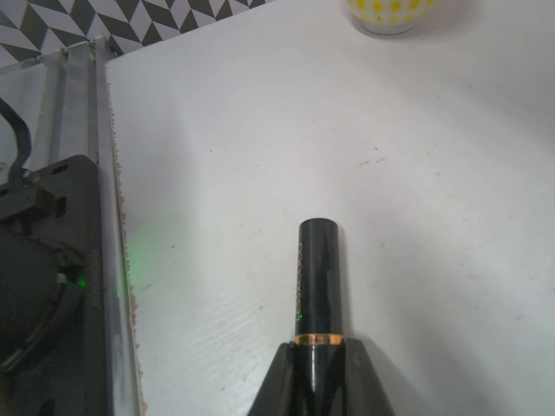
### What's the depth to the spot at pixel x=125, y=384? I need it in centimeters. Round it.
11 centimeters.

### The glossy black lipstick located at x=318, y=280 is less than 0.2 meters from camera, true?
Yes.

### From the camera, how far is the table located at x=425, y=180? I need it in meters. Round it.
0.14 meters.

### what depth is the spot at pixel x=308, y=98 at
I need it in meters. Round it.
0.20 meters.

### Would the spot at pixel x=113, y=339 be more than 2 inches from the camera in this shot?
Yes.

